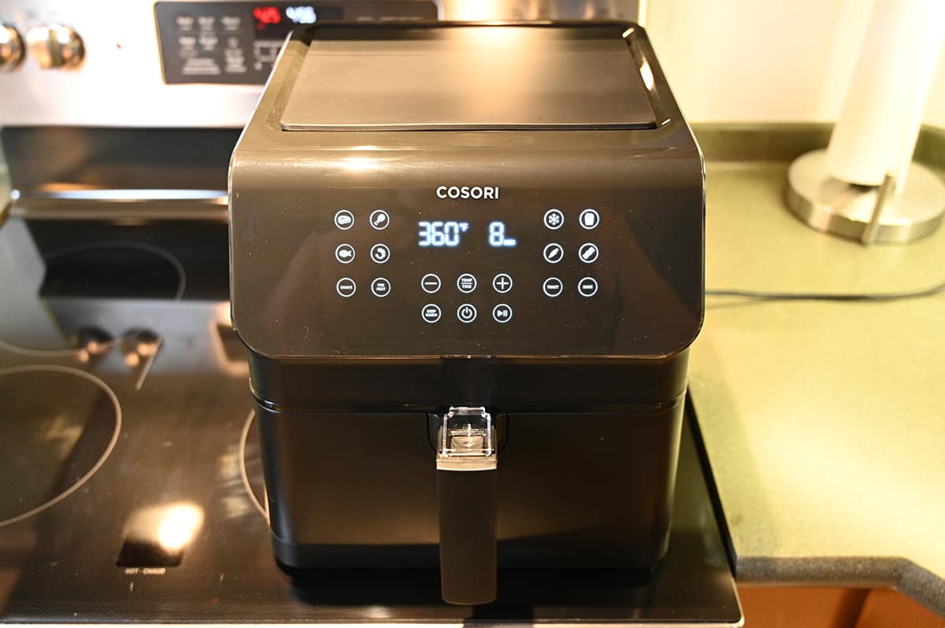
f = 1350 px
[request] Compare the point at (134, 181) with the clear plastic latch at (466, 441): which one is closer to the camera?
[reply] The clear plastic latch at (466, 441) is nearer the lens.
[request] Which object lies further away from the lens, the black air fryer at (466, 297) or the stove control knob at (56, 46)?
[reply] The stove control knob is deeper.
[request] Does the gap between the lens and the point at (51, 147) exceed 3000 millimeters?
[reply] no
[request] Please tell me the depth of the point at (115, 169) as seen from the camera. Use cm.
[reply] Roughly 126.9 centimeters.
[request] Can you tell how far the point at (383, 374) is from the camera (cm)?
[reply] It's about 80.6 centimeters away.
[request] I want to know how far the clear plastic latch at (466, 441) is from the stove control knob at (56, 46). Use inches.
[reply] I'd say 23.3 inches.
